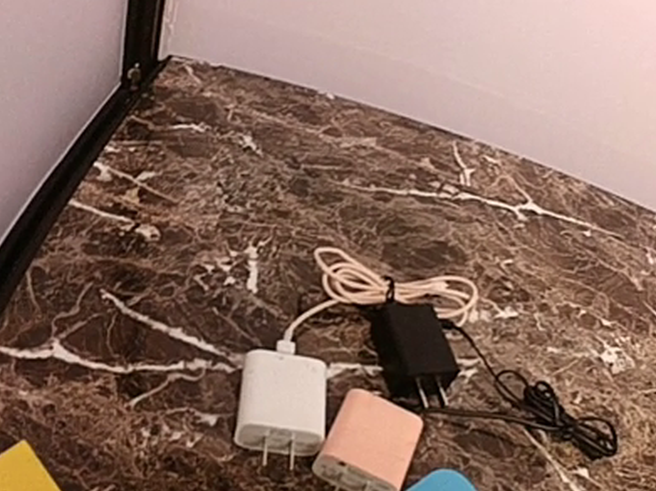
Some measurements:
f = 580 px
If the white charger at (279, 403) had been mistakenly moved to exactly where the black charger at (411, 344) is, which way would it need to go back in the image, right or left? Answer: left
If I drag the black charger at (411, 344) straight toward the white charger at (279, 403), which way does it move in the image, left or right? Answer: left
